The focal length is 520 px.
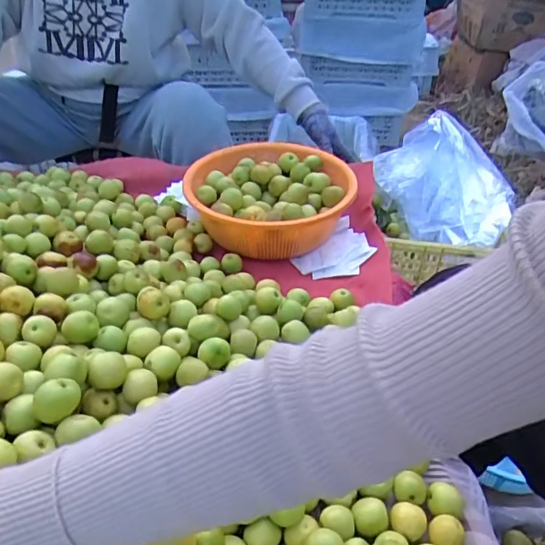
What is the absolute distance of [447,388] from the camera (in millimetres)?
253

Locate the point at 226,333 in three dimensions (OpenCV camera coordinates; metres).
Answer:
(-0.053, 0.070, 0.589)

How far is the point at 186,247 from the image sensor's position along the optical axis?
0.793 m

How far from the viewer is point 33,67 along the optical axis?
1296 mm

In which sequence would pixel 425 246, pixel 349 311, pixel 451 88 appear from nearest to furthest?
pixel 349 311 < pixel 425 246 < pixel 451 88

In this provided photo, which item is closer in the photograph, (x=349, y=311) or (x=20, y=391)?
(x=20, y=391)

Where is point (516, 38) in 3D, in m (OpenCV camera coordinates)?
(1.140, -1.090, 2.406)

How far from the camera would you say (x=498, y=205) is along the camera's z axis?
112.9 centimetres

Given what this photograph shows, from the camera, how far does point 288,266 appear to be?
2.625ft

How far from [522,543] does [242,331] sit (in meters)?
0.399

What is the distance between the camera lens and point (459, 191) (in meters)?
1.193

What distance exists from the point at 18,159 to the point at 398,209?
1104 mm

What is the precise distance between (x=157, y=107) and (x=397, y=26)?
0.912 metres

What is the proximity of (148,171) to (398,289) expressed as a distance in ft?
1.938

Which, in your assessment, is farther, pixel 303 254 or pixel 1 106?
pixel 1 106

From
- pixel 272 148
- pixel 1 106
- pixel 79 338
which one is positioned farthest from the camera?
pixel 1 106

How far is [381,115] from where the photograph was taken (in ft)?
6.702

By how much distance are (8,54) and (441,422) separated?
1545mm

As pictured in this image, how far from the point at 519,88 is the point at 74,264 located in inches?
73.67

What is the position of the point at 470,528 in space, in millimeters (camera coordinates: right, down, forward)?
(180, 233, 470)

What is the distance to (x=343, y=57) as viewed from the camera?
196.8 centimetres

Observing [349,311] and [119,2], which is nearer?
[349,311]

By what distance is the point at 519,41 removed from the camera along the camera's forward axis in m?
2.425
